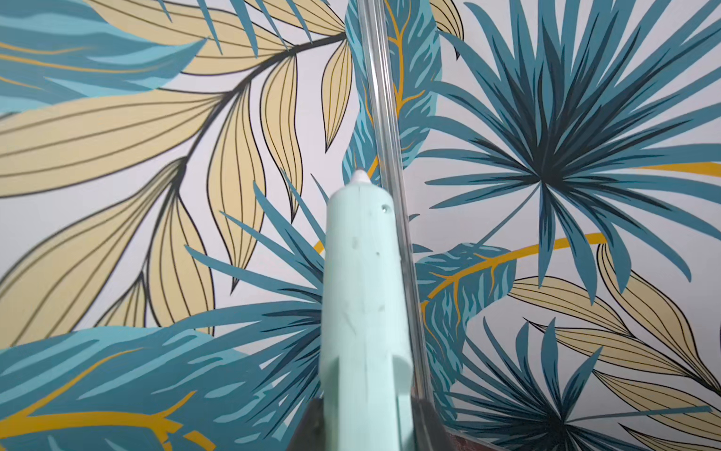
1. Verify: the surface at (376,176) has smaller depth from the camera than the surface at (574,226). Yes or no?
No.
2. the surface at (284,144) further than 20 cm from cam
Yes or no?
Yes.
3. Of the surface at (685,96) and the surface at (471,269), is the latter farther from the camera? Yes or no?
Yes.
